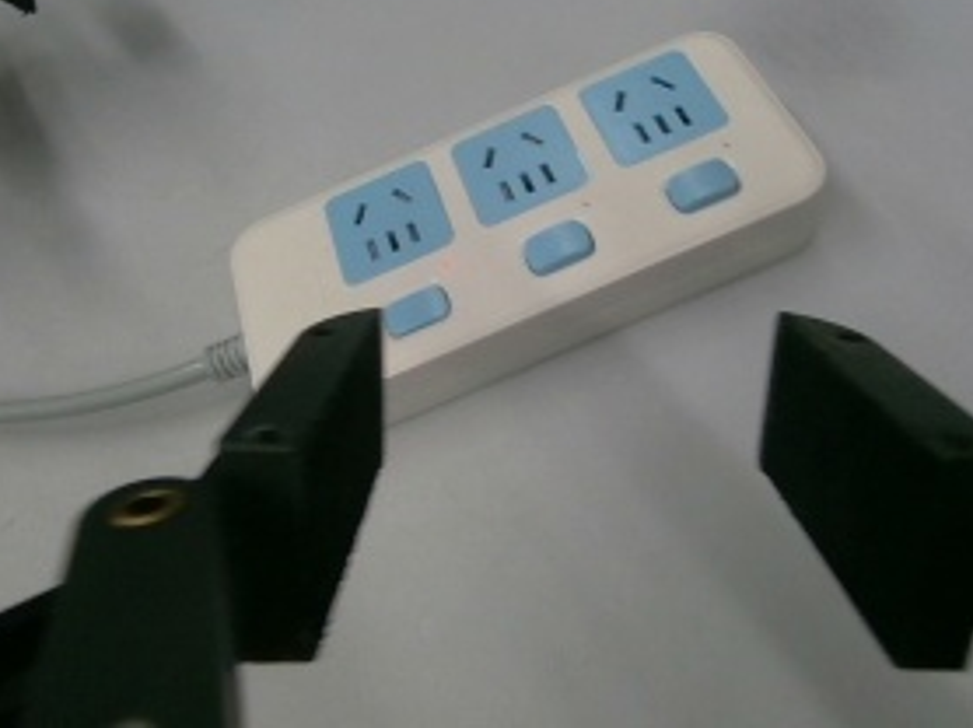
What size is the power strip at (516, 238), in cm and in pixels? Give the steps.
True size ≈ 16.5 cm
Endpoints: (250, 353), (793, 120)
Size in the image = √((793 − 250)² + (353 − 120)²) = 591 px
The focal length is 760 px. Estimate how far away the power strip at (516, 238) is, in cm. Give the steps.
Distance from the camera = focal length × true size / size in the image = 760 × 16.5 / 591 = 21.2 cm
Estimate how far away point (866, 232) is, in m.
0.220
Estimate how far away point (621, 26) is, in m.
0.281
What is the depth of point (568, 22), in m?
0.289
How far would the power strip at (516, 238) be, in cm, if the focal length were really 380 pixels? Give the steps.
Distance from the camera = focal length × true size / size in the image = 380 × 16.5 / 591 = 10.6 cm
